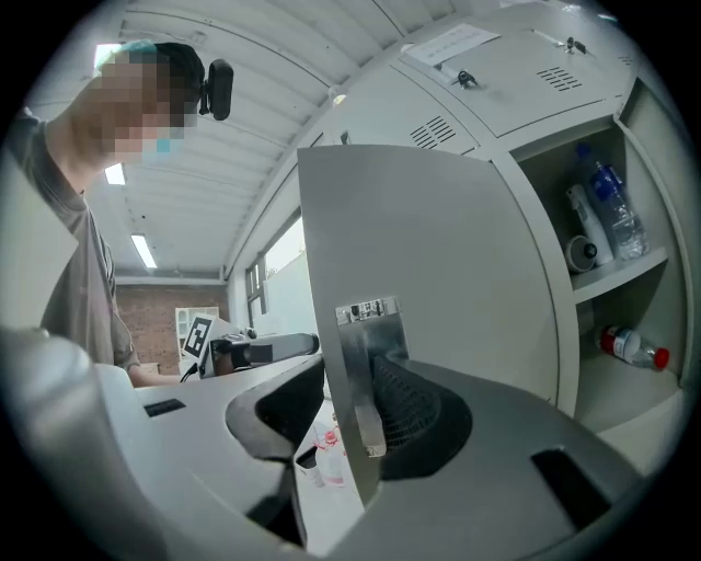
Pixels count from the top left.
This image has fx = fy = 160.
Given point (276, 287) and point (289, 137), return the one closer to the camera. point (289, 137)
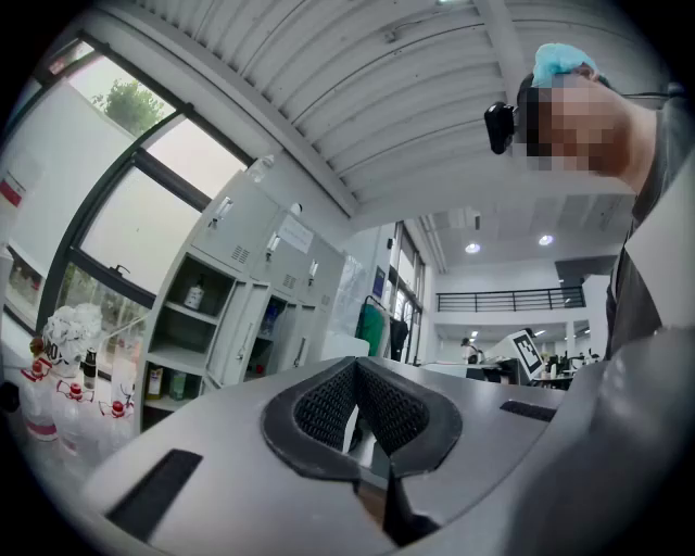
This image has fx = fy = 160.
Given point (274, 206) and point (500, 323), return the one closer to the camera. point (274, 206)
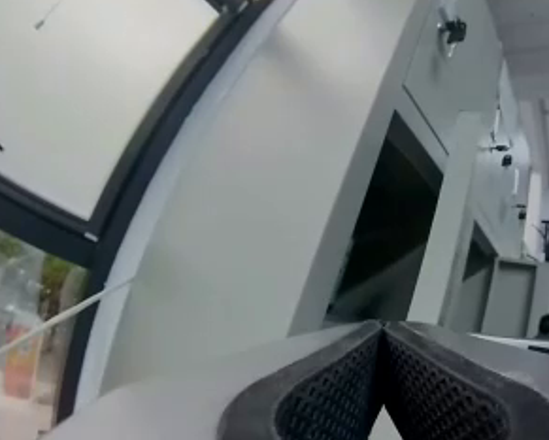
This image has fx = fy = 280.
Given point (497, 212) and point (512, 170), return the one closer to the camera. point (497, 212)
